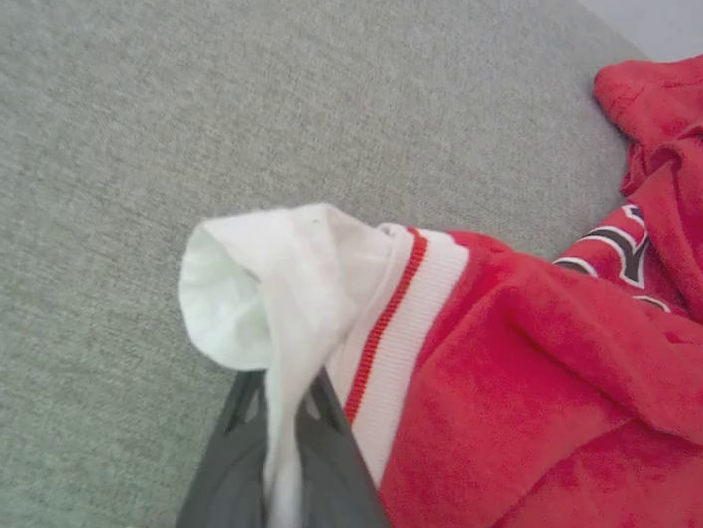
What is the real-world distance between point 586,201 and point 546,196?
0.070 feet

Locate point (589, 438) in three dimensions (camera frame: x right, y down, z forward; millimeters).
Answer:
(58, 43, 123)

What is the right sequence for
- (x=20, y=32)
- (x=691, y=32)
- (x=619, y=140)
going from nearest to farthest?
1. (x=20, y=32)
2. (x=619, y=140)
3. (x=691, y=32)

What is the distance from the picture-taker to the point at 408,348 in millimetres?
114

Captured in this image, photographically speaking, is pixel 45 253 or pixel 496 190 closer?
pixel 45 253

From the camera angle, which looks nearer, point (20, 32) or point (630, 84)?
point (20, 32)

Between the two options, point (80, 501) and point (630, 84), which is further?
point (630, 84)

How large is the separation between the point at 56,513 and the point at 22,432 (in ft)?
0.058

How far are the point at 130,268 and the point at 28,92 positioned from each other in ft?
0.171

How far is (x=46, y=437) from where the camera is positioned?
0.092m

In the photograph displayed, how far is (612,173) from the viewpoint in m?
0.215

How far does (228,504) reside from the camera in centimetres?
6.2

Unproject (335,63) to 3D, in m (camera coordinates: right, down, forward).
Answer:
(-0.006, -0.066, 0.166)

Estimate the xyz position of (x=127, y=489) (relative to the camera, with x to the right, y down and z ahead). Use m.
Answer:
(-0.047, 0.047, 0.095)

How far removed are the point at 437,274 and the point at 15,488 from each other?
0.331 ft

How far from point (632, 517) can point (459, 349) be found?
0.067 meters

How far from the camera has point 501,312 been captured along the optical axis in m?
0.121

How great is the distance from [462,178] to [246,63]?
0.258ft

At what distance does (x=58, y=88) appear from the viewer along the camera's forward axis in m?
0.118

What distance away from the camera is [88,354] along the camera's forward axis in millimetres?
100

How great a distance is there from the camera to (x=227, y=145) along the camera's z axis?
13.3cm

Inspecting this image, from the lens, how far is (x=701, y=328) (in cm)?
16.7

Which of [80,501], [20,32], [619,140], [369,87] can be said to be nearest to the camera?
[80,501]
